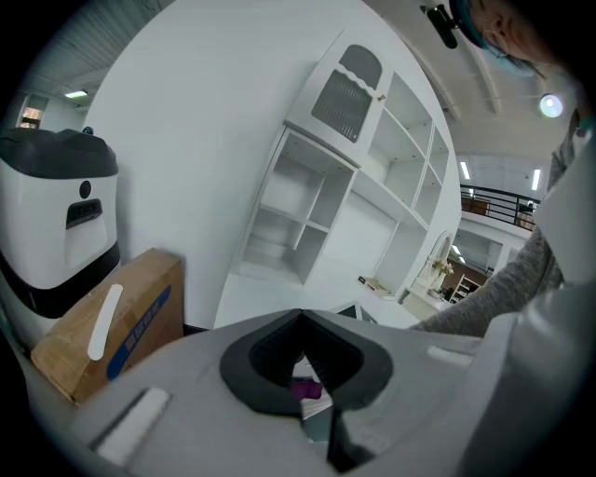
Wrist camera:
Of the surface at (396, 225) and the surface at (345, 294), which has the smaller depth? -> surface at (345, 294)
Quick one: depth of the white shelf at (317, 215), in mm? -> 626
What is the depth value of the surface at (246, 306), in mm? -> 342
the depth at the surface at (216, 229), in mm? -> 599
Need depth of the surface at (191, 129) from the camera. In mm, please. -> 426
